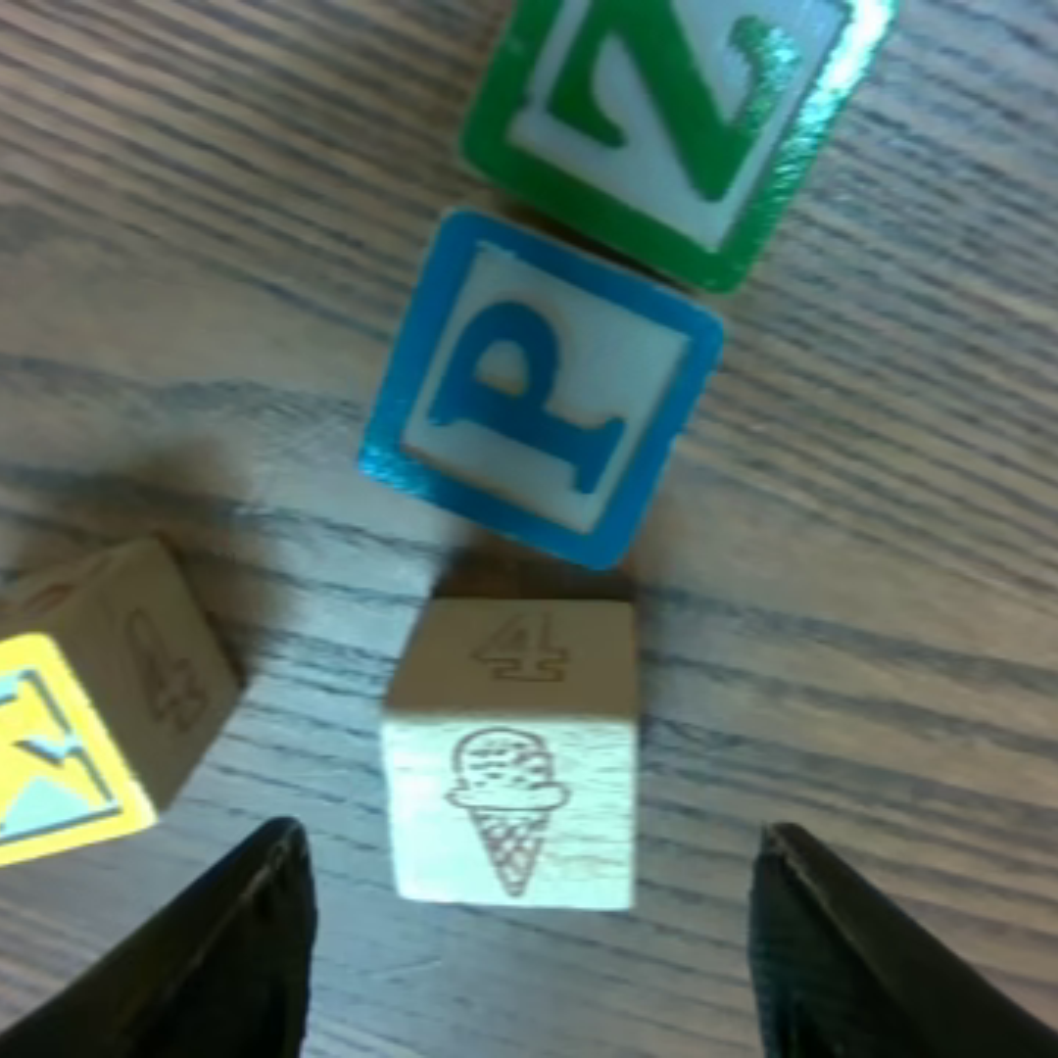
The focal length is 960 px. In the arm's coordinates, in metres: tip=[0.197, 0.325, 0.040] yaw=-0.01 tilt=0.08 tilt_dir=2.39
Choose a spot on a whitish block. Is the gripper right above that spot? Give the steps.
Whitish block: at (512, 703)
Spot straight below the gripper: (535, 761)
Error right in the image ≈ -0.003 m
Error up in the image ≈ 0.007 m
Image right, in the arm's axes = (cos(yaw), sin(yaw)) = (cos(-0.01), sin(-0.01)) = (1.000, -0.010)
Image up, in the arm's axes = (-sin(yaw), cos(yaw)) = (0.010, 1.000)
Move = error right · image right + error up · image up = -0.003 · (1.000, -0.010) + 0.007 · (0.010, 1.000) = (-0.003, 0.007) m
Target = tip + move = (0.197, 0.325) + (-0.003, 0.007) = (0.194, 0.332) m
Length of the move = √((-0.003)² + 0.007²) = 0.008 m
Lined up (within 0.02 m)? 0.008 < 0.02, so yes
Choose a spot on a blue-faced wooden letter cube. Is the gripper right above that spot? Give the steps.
Blue-faced wooden letter cube: at (556, 354)
Spot straight below the gripper: (535, 761)
Error right in the image ≈ 0.002 m
Error up in the image ≈ 0.049 m
Image right, in the arm's axes = (cos(yaw), sin(yaw)) = (cos(-0.01), sin(-0.01)) = (1.000, -0.010)
Image up, in the arm's axes = (-sin(yaw), cos(yaw)) = (0.010, 1.000)
Move = error right · image right + error up · image up = 0.002 · (1.000, -0.010) + 0.049 · (0.010, 1.000) = (0.002, 0.049) m
Target = tip + move = (0.197, 0.325) + (0.002, 0.049) = (0.199, 0.374) m
Length of the move = √(0.002² + 0.049²) = 0.049 m
Lined up (within 0.02 m)? 0.049 ≥ 0.02, so no
